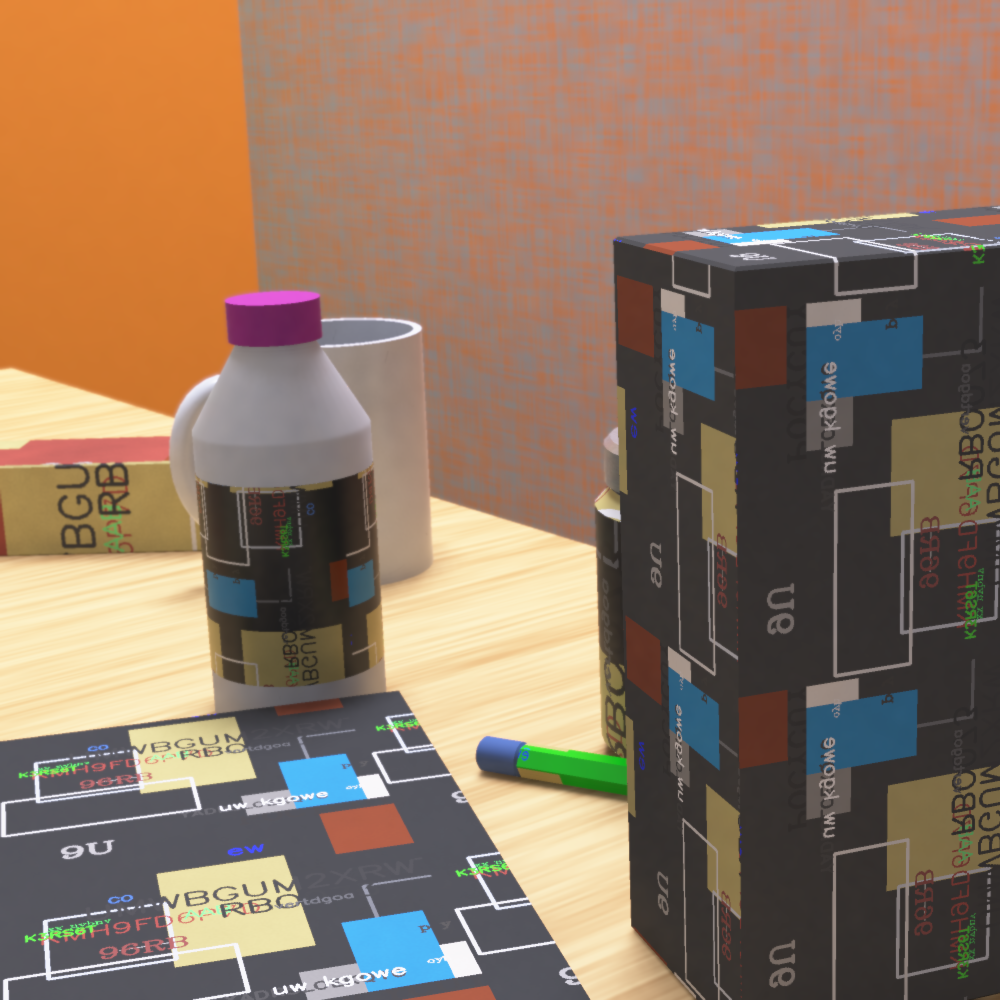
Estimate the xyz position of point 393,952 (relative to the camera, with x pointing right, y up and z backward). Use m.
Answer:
(-0.025, -0.105, -0.438)

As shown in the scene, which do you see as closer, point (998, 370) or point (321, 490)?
point (998, 370)

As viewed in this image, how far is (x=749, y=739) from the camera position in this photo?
0.391 meters

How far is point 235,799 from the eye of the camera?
0.528m

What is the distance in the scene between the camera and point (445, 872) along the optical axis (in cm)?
47.8

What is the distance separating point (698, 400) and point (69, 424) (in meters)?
0.759

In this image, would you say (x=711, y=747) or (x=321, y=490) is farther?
(x=321, y=490)

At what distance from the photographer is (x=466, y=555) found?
0.793m

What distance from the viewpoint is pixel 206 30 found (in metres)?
2.944

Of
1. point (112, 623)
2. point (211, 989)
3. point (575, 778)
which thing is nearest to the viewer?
point (211, 989)

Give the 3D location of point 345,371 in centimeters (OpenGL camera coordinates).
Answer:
(-6.0, 5.0, -73.2)

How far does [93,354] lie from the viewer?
9.896ft

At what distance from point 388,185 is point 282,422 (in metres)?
0.676

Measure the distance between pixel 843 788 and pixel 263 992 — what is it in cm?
13.6

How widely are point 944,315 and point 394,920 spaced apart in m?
0.193

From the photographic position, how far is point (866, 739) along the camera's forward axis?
0.401 meters

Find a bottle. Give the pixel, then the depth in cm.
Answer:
(287,516), 58.8 cm

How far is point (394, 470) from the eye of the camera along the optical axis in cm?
75.0
